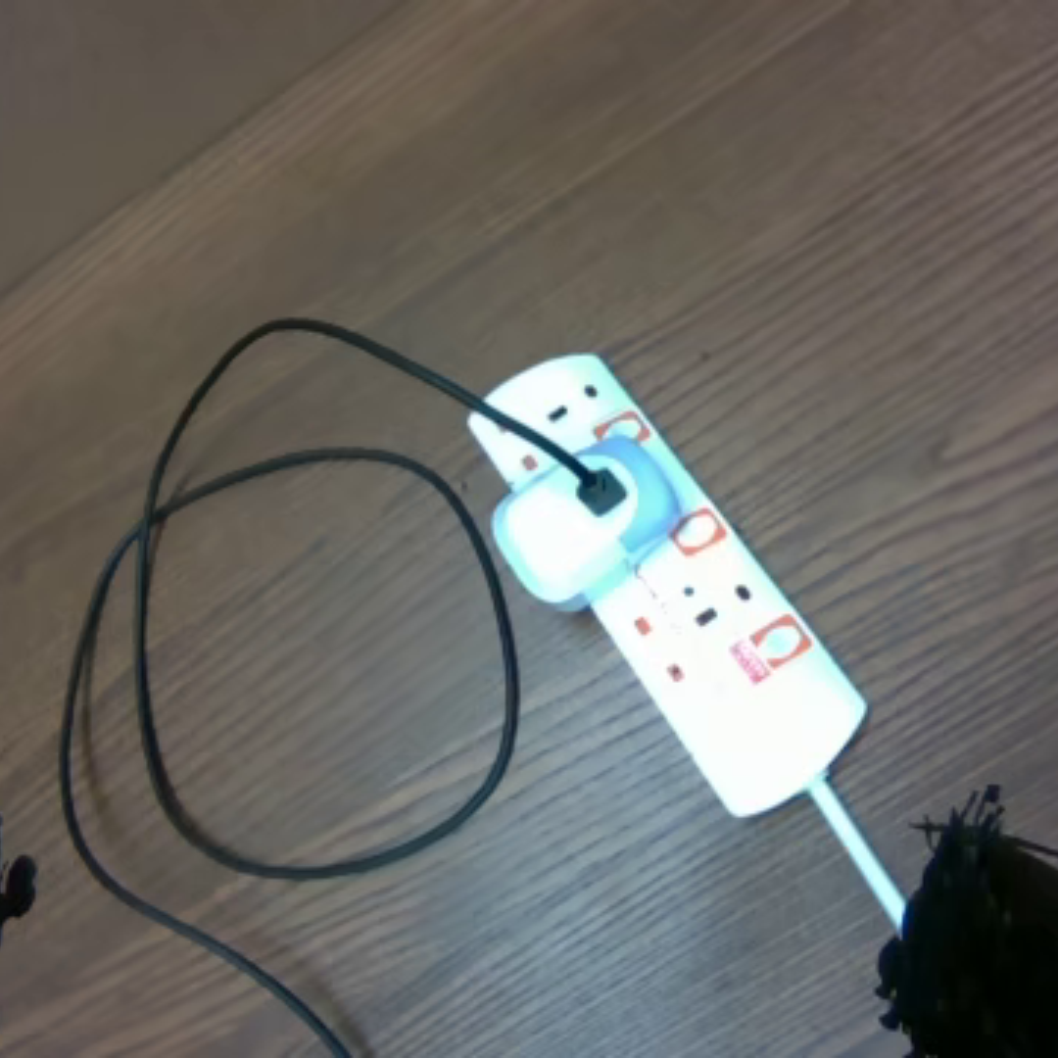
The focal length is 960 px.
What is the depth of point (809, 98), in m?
0.45
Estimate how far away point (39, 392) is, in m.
0.54
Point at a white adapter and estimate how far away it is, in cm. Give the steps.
Pixel: (653, 562)
Edges: (649, 694), (779, 594)
Apparent size = √((779 - 649)² + (694 - 594)²) = 164 px
Physical size ≈ 6.4 cm
Depth = focal length × physical size / apparent size = 960 × 6.4 / 164 = 37.5 cm
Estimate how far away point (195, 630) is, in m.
0.47
